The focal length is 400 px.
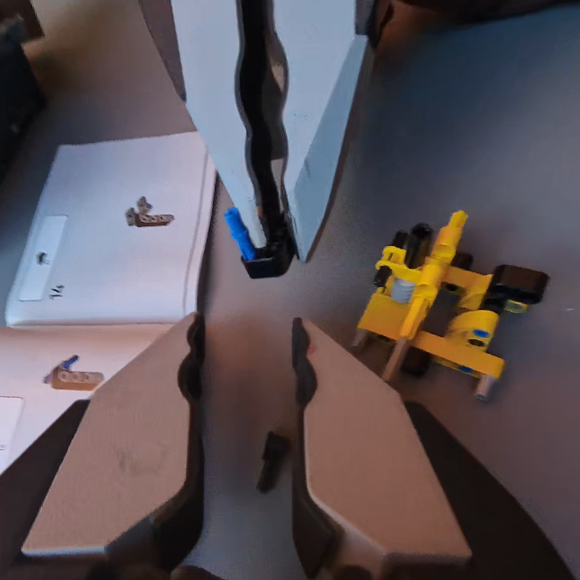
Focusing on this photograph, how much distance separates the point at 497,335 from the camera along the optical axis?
171 mm

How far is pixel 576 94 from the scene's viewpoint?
0.228 metres

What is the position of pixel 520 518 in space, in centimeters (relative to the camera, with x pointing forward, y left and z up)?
(6.7, -3.9, -3.9)

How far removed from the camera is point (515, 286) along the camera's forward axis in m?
0.137

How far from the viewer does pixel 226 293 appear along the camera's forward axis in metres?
0.193

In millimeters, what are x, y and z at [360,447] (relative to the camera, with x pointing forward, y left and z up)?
(79, -14, -32)

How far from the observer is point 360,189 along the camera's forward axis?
214 millimetres

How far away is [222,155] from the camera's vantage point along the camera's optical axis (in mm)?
147

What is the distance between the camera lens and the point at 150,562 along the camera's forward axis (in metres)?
0.060

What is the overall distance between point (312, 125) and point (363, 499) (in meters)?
0.107

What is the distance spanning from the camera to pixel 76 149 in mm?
250

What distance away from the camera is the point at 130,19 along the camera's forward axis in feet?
1.008

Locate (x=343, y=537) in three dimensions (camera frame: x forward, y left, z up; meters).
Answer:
(0.062, -0.009, -0.042)
